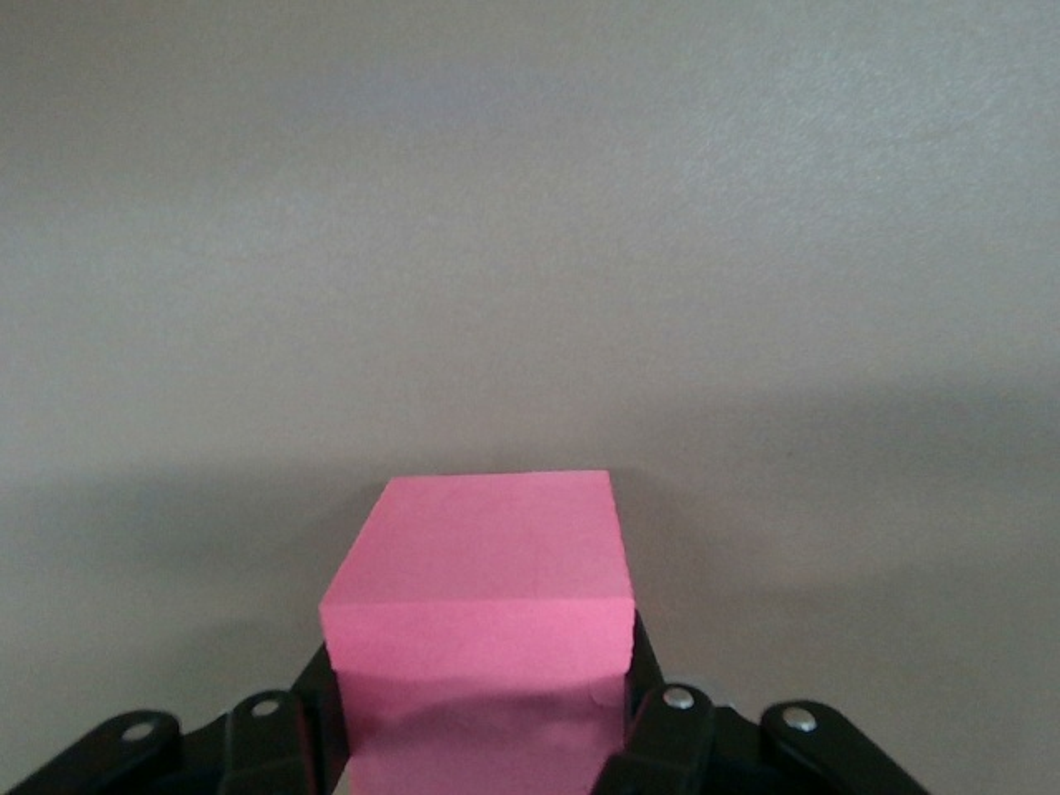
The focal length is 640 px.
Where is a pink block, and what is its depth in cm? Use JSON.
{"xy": [476, 608], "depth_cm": 11.6}
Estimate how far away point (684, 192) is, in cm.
17.3
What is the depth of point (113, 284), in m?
0.186
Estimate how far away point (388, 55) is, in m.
0.172
